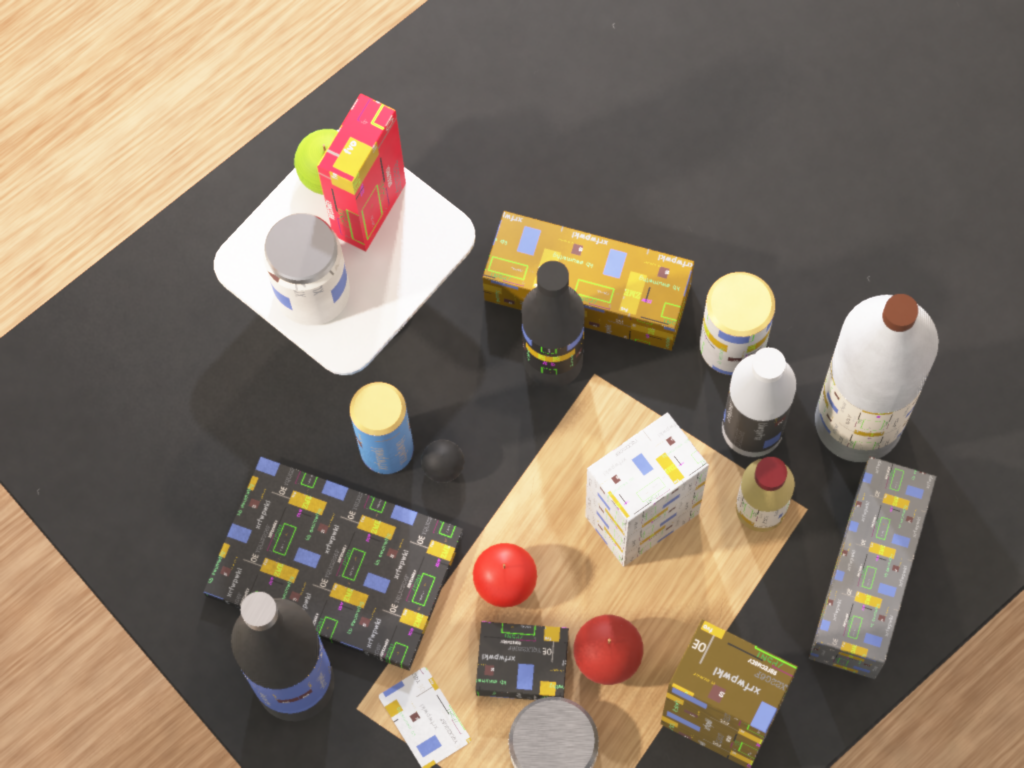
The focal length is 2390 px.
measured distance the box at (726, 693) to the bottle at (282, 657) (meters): 0.39
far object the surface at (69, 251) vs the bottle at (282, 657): surface at (69, 251)
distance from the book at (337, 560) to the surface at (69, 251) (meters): 1.11
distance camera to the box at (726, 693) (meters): 2.11
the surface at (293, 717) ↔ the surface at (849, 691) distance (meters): 0.53
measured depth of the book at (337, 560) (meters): 2.33
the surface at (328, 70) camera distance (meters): 3.38
